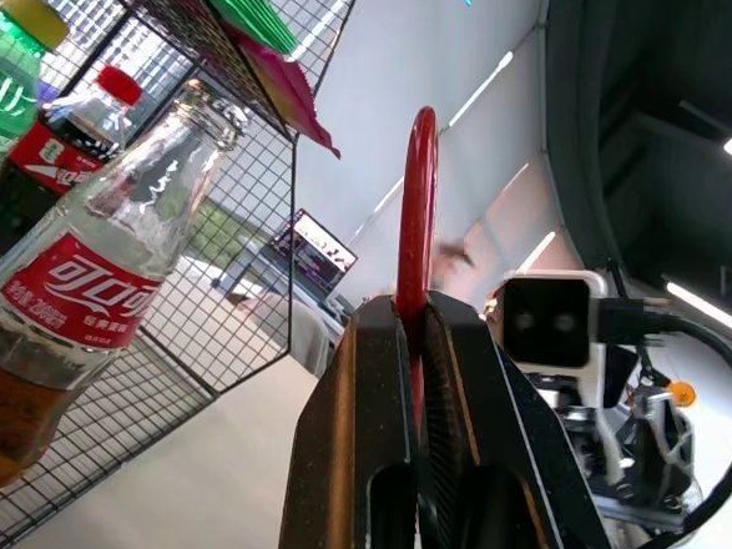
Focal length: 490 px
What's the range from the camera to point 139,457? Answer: 26.8 cm
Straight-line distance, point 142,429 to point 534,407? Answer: 28.3 cm
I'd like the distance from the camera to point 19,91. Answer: 24.7 cm
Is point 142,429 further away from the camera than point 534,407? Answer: yep
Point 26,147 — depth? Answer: 30.6 cm
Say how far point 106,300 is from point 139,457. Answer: 13.3 cm
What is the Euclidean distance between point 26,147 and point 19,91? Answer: 7.1 cm
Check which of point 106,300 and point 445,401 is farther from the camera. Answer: point 106,300
